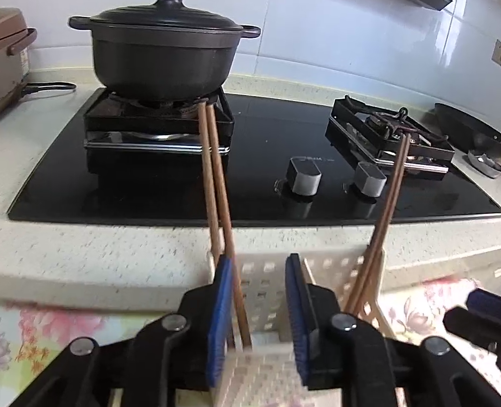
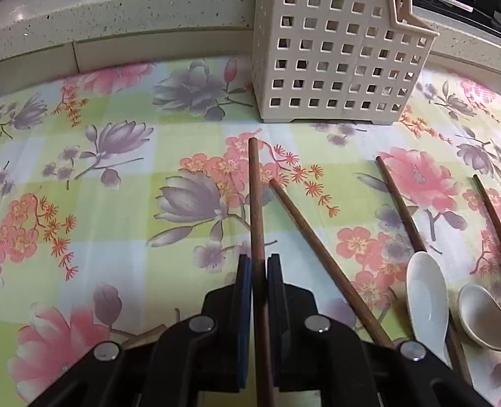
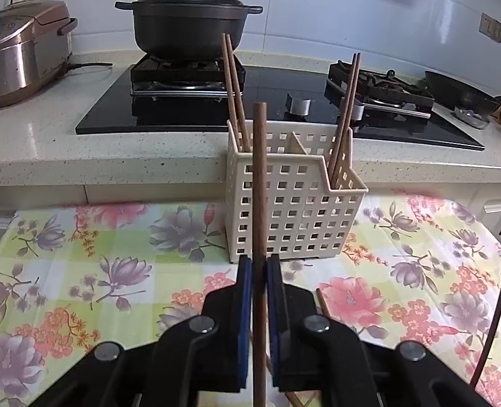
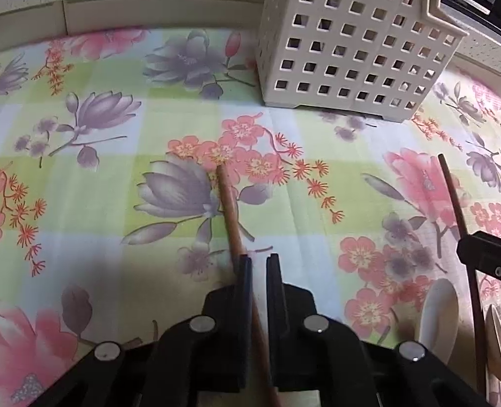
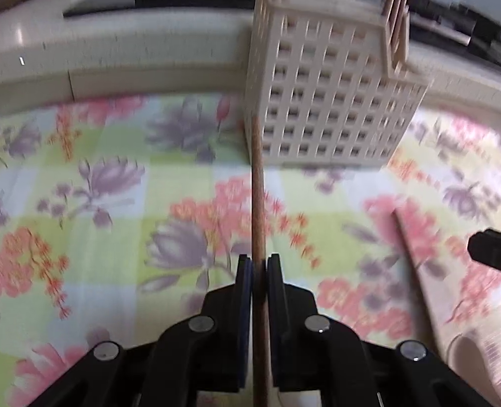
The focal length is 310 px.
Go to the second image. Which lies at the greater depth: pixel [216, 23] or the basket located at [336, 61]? pixel [216, 23]
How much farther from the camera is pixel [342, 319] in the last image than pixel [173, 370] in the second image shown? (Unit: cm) 12.4
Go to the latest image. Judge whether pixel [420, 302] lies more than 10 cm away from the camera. yes
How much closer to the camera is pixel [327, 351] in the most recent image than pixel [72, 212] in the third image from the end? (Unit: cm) 32.0
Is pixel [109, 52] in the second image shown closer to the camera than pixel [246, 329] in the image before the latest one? no
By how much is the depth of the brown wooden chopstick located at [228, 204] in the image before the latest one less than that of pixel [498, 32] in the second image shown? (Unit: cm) 16.2
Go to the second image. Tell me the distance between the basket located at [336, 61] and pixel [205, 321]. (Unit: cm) 21.2
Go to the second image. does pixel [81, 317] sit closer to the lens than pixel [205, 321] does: no
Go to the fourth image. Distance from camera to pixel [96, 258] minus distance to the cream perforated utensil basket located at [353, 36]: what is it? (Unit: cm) -3.0
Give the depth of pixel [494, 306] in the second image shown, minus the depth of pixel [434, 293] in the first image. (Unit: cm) -24.4
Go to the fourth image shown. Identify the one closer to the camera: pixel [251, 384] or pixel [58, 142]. pixel [251, 384]
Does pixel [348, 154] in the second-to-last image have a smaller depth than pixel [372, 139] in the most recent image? yes
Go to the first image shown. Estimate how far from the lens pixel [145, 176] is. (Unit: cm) 36.1
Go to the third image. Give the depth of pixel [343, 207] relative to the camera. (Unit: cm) 32.9
